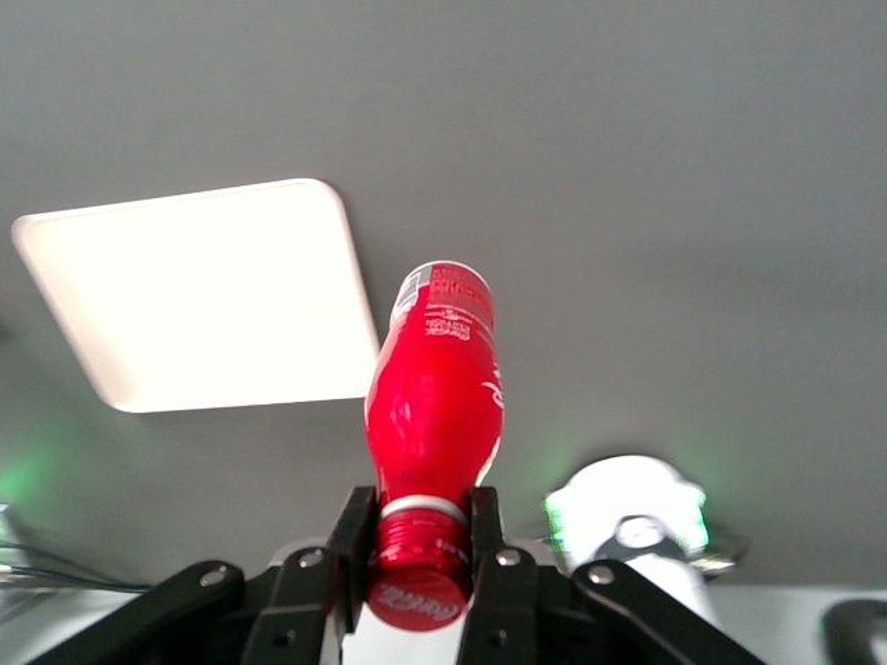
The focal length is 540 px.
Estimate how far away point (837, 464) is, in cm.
63.9
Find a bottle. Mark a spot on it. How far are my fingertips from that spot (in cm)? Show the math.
Where the fingertips would meet: pixel (416, 516), depth ≈ 15.5 cm
Bottle: pixel (433, 408), depth ≈ 15.8 cm
Ahead = object depth - fingertip depth = 15.8 - 15.5 = 0.3 cm
Right of the fingertips ≈ 0.5 cm
Down from the fingertips ≈ -3.1 cm
Total distance = √(ahead² + right² + down²) = √(0.3² + 0.5² + (-3.1)²) = 3.2 cm
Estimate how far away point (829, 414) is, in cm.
61.2
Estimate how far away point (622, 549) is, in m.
0.569
